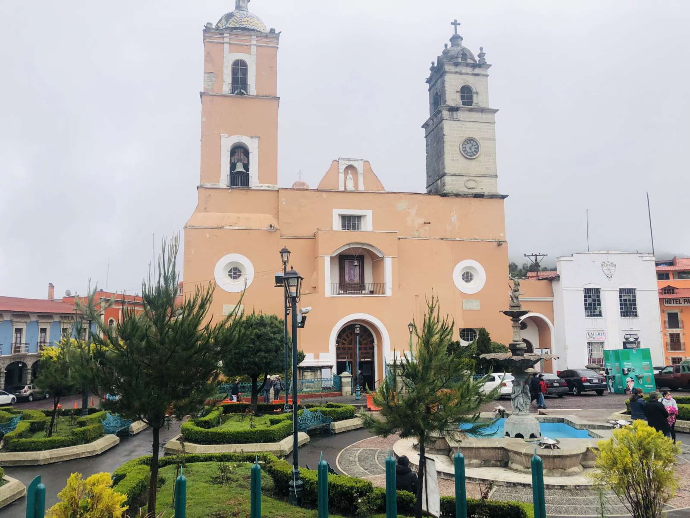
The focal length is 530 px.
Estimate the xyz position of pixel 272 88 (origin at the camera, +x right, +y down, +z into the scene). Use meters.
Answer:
(-3.91, -9.15, 28.23)

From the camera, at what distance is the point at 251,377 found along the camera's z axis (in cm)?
1691

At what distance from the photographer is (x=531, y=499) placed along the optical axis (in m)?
7.90

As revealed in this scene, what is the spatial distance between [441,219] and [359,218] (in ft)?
14.9

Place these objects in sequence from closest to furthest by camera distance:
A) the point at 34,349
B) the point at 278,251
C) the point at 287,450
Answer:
1. the point at 287,450
2. the point at 278,251
3. the point at 34,349

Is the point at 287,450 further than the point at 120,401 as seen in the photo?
Yes

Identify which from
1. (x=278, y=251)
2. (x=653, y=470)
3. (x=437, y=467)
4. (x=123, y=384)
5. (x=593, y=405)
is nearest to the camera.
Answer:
(x=653, y=470)

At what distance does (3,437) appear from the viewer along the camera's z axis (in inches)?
506

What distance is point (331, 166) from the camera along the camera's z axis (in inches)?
1115

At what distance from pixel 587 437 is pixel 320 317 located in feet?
47.7

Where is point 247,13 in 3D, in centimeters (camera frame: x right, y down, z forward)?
(-549, -1386, 2962)

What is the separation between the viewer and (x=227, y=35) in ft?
91.5

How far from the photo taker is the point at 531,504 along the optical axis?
669 cm

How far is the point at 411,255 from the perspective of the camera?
2739 centimetres

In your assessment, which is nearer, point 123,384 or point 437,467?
point 123,384

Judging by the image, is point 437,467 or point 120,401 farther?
point 437,467

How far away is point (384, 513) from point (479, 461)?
3.72 m

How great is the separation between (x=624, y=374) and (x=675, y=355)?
12.4 meters

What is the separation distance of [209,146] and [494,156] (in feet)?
52.3

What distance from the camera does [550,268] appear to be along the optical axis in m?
78.5

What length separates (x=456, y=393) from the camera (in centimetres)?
636

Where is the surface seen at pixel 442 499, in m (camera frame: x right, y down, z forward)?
(1.27, 3.14, 6.85)

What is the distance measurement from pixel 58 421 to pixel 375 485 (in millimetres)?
12052
